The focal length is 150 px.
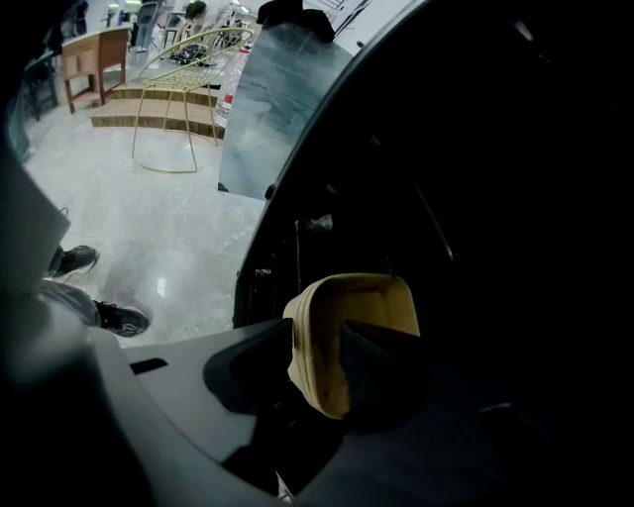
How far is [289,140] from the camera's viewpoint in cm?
54.0

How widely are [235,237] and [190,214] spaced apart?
0.830 ft

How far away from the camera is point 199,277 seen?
1.730 ft

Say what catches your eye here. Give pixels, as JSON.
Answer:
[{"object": "tan container", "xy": [326, 337]}, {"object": "black mini fridge", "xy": [476, 197]}]

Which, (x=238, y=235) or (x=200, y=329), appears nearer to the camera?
(x=200, y=329)

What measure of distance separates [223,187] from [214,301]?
0.59 meters

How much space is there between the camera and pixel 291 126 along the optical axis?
484 millimetres

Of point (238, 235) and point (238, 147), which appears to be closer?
point (238, 147)

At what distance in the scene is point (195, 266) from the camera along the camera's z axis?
532mm

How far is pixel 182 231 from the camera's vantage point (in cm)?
54.2

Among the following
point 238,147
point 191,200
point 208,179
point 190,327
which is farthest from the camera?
point 208,179

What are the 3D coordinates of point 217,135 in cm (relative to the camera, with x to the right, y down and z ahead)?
(-72.8, -84.1, 79.7)

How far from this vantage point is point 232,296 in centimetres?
57.8

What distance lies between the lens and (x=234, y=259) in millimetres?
642

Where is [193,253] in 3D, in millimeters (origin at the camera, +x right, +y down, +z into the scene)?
(-544, 6, 545)

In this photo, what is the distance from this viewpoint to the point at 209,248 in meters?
0.59

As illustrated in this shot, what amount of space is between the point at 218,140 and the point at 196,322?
1.17 m

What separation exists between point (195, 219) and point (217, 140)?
70.6 cm
